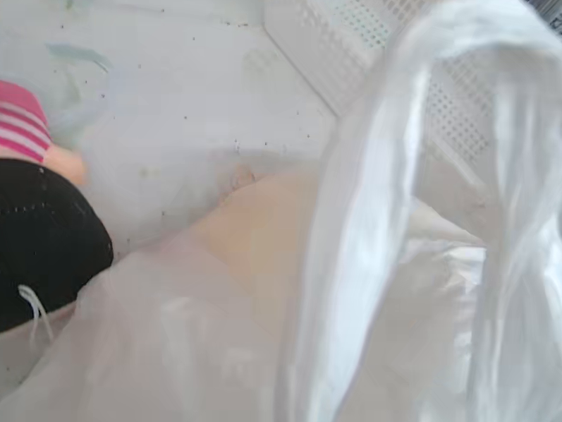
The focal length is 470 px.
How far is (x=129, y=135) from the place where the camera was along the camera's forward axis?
0.416 m

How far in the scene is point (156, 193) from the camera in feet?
1.313

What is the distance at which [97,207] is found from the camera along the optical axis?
377 mm

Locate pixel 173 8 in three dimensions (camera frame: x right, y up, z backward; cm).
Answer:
(-11.5, 20.4, -50.6)

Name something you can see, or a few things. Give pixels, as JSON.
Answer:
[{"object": "loop handle", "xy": [448, 188]}]

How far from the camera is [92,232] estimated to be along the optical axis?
282mm

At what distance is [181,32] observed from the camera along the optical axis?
0.494 meters

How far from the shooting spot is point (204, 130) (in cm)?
44.8

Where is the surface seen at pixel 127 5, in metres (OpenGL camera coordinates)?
(-0.156, 0.196, -0.483)

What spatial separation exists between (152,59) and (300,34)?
0.149 meters

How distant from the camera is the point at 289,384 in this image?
0.082 m

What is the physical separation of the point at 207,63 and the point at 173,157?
11.9 centimetres

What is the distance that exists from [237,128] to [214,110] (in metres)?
0.028

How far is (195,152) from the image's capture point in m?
0.431
